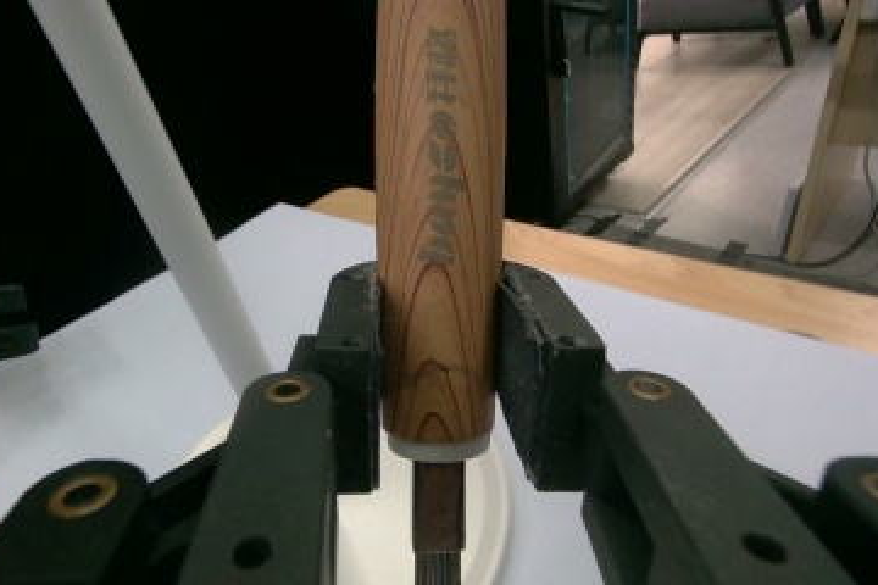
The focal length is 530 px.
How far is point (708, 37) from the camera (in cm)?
338.1
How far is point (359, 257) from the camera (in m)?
0.526
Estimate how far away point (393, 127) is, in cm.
9.3
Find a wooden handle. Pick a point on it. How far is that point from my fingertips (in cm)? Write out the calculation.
Where the fingertips would meet: pixel (448, 322), depth ~ 11.2 cm
Wooden handle: pixel (440, 54), depth ~ 8.8 cm
Ahead = object depth - fingertip depth = 8.8 - 11.2 = -2.4 cm
Right of the fingertips ~ -0.3 cm
Down from the fingertips ~ -4.6 cm
Distance = sqrt(ahead**2 + right**2 + down**2) = sqrt((-2.4)**2 + (-0.3)**2 + (-4.6)**2) = 5.2 cm
